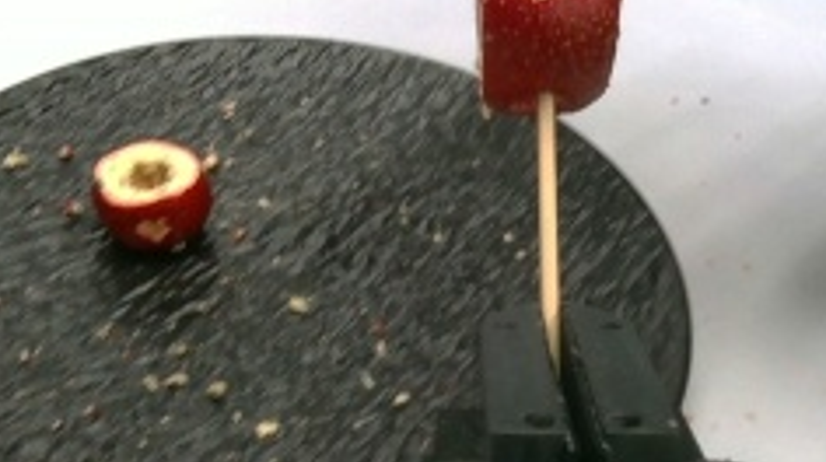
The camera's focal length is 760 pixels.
<question>If you counted objects on each side of the photo's vertical midline, which side's count, left or right, would include the round black slate plate located at column 22, row 351?</question>
<answer>Left.</answer>
<question>Would taping a card over the right half of the image leave the red fruit chunk located at column 148, row 187 mostly uncovered?</question>
<answer>Yes.</answer>
<question>Which way should the camera pan to bring the red fruit chunk located at column 148, row 187 to the middle of the frame: right or left?</question>
<answer>Left.</answer>
